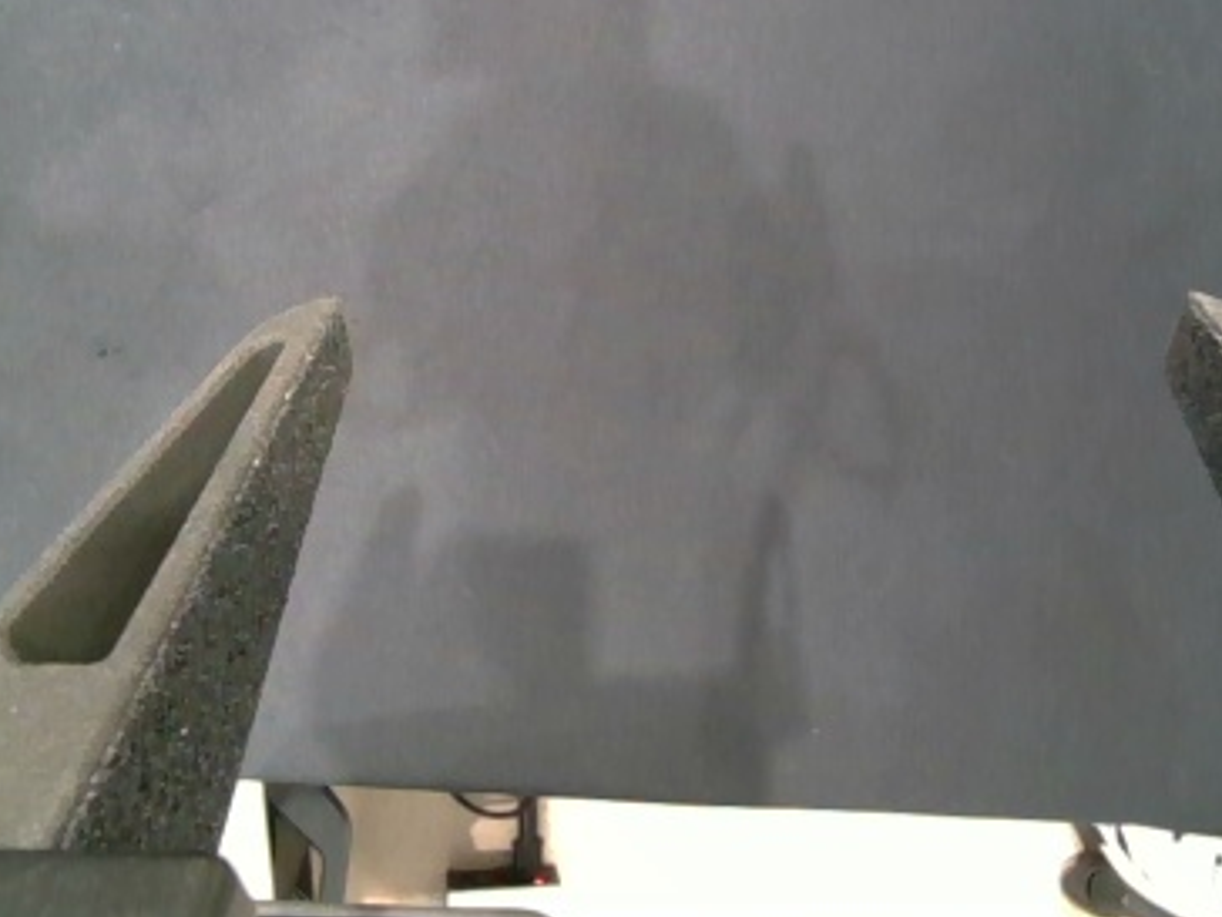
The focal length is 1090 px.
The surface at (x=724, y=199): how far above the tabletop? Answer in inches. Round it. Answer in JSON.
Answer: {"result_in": 0}
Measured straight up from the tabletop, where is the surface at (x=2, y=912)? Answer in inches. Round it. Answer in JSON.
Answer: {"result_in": 9}
